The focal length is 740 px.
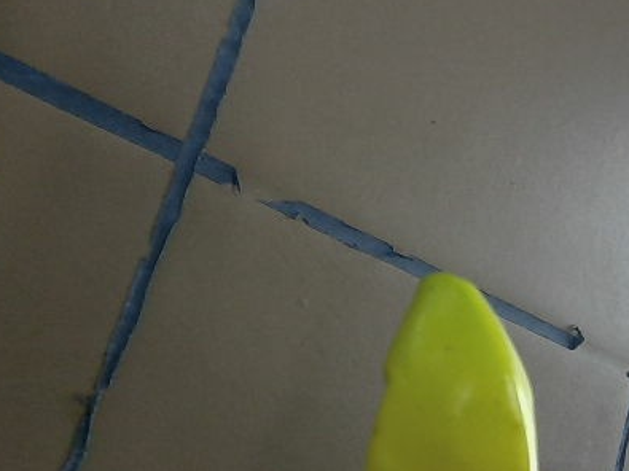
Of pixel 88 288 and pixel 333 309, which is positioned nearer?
pixel 88 288

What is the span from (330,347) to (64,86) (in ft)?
0.572

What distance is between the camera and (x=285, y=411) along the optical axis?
36.5 cm

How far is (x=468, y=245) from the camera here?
433 millimetres

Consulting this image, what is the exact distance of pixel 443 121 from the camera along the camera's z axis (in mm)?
417

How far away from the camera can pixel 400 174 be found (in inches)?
15.80

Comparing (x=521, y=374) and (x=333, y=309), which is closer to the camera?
(x=521, y=374)

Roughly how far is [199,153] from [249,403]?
11.9 cm

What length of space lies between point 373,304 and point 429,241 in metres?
0.052

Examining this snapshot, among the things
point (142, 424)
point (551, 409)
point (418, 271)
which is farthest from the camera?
point (551, 409)

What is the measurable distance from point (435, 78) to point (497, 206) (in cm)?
8.9

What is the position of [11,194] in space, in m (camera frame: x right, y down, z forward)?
(-0.114, -0.015, 0.293)

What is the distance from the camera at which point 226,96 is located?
1.120 feet

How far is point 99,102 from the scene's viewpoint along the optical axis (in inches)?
12.19

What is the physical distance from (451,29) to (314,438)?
237 millimetres

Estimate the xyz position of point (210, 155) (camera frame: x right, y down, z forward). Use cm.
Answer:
(-4.6, -3.6, 33.8)

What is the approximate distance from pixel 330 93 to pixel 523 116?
14.9cm

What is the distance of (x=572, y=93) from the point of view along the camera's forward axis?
484 millimetres

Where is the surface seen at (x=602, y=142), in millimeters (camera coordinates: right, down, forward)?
(202, -66, 504)

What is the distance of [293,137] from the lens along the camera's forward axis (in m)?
0.362

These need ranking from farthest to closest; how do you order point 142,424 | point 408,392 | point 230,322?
point 230,322 → point 142,424 → point 408,392

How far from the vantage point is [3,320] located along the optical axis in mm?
293

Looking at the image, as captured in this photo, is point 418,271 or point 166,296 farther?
point 418,271
